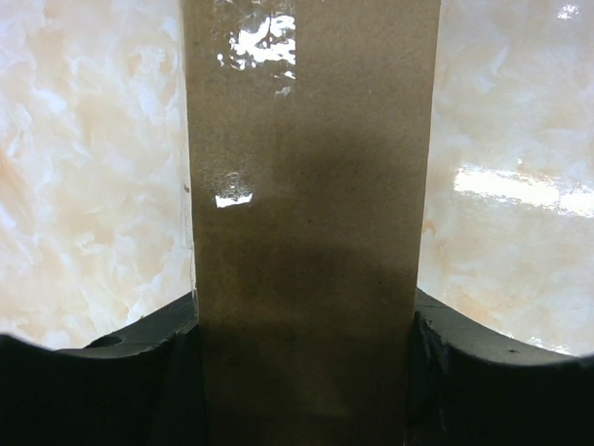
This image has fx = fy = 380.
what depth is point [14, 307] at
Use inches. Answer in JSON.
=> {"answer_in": 10.1}
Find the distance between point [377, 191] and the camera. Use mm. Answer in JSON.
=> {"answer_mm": 79}
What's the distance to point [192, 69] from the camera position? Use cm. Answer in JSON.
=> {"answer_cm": 7.5}
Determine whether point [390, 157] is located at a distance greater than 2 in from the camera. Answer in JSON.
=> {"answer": true}
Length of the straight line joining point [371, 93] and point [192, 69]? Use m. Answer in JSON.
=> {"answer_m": 0.035}
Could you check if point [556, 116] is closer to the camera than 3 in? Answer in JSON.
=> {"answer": false}
